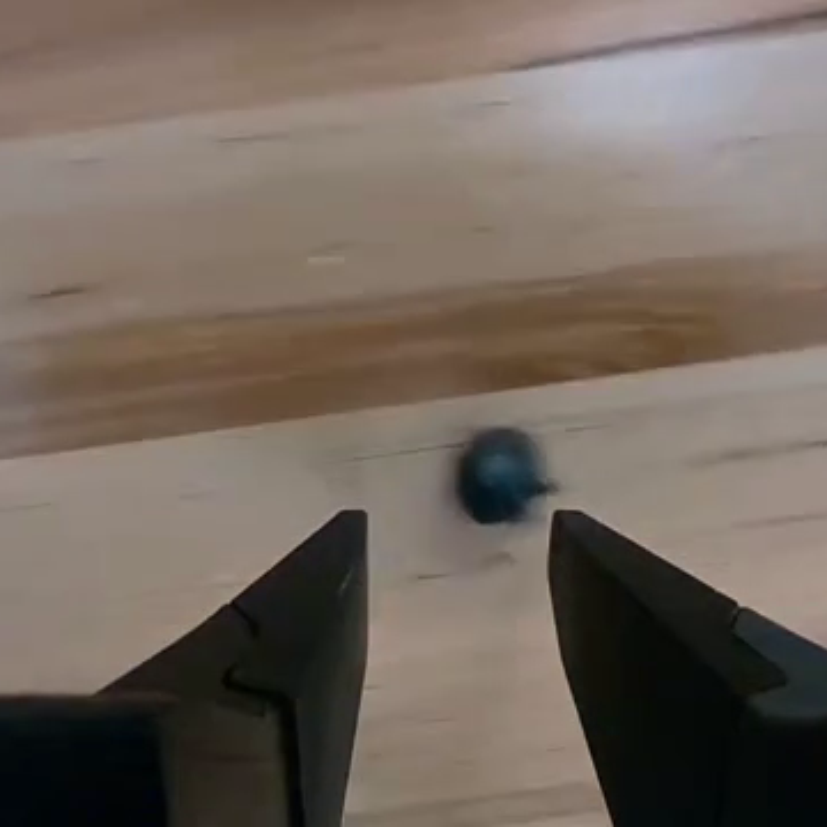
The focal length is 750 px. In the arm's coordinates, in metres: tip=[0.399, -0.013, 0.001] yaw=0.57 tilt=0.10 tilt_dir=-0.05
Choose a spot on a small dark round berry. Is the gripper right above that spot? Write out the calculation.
Small dark round berry: pixel (504, 474)
Where the gripper would land: (460, 506)
Offset right in the image ≈ 0.007 m
Offset up in the image ≈ 0.006 m
Image right, in the arm's axes = (cos(yaw), sin(yaw)) = (cos(0.57), sin(0.57)) = (0.842, 0.540)
Image up, in the arm's axes = (-sin(yaw), cos(yaw)) = (-0.540, 0.842)
Move = offset right * image right + offset up * image up = 0.007 * (0.842, 0.540) + 0.006 * (-0.540, 0.842) = (0.003, 0.009) m
New position = tip + move = (0.399, -0.013) + (0.003, 0.009) = (0.402, -0.004) m
Distance to move = sqrt(0.003^2 + 0.009^2) = 0.009 m
Lined up (within 0.02 m)? 0.009 < 0.02, so yes
